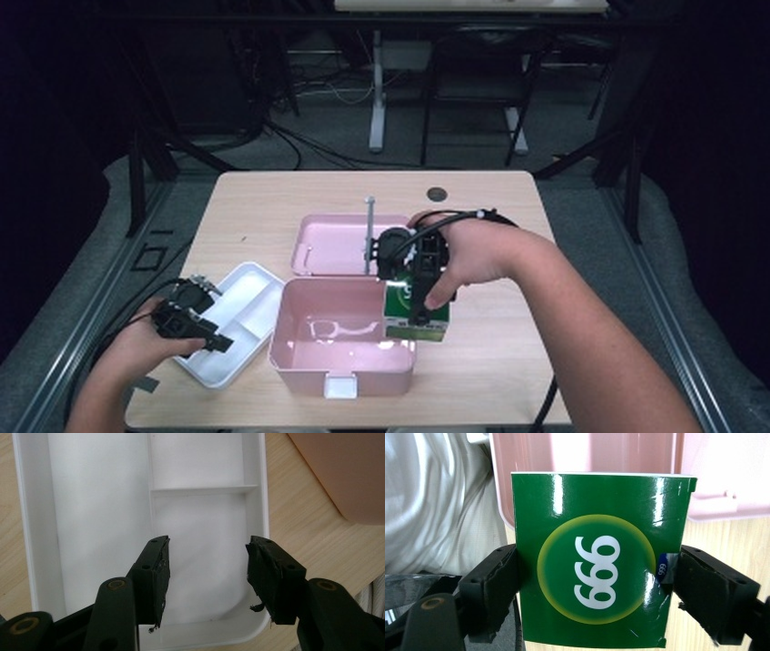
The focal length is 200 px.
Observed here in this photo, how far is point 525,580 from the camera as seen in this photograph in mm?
92

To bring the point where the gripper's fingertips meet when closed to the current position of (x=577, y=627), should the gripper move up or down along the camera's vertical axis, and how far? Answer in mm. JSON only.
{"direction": "down", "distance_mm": 35}

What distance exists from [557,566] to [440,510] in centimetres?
34.1

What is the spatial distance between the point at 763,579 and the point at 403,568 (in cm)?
66.0

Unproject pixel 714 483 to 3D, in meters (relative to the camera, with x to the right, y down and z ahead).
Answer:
(0.213, -0.091, 0.305)

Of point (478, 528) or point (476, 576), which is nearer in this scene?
point (476, 576)

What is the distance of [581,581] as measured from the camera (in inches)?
3.49

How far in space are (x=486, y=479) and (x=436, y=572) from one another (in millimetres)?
223

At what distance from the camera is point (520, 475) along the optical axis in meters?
0.079

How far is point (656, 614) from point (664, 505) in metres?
0.050

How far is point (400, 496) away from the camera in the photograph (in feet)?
0.985

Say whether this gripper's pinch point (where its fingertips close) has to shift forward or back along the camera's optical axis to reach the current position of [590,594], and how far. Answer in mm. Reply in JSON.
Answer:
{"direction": "back", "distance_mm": 23}

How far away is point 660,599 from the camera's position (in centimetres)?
8.9

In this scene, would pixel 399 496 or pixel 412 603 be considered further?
pixel 412 603

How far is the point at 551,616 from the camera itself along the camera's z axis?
3.72 inches

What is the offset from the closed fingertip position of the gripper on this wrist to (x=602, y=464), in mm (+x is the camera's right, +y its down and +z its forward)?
(28, -120, 177)

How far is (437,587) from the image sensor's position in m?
0.501

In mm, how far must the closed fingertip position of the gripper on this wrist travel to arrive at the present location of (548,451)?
224

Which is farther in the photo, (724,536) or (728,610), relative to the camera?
(724,536)

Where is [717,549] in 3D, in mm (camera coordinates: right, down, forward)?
(239, 14, 333)

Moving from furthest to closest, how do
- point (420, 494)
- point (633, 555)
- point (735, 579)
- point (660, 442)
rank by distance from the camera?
point (420, 494)
point (660, 442)
point (633, 555)
point (735, 579)

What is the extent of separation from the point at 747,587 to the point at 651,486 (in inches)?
1.80

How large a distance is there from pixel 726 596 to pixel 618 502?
49mm

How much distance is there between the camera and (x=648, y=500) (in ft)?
0.257

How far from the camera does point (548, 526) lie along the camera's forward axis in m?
0.084

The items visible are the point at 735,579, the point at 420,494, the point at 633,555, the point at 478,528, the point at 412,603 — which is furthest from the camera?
the point at 412,603

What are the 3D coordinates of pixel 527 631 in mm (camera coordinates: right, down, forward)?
(-24, 45, 98)
